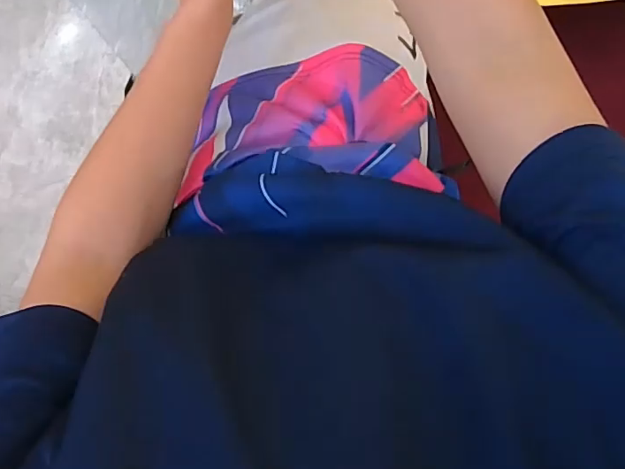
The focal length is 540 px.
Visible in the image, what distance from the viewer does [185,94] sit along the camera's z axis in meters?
0.41

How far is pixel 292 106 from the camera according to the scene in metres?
0.46

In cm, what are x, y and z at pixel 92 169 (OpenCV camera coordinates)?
(-15.7, -4.5, 36.6)

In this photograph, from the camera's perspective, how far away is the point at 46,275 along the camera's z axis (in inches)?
13.35

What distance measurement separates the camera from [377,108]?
1.485ft

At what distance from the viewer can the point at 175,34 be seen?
409 millimetres

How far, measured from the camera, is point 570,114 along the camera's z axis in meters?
0.27

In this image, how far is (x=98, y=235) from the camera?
1.159 feet

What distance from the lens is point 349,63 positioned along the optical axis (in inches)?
18.13

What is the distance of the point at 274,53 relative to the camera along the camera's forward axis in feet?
1.68
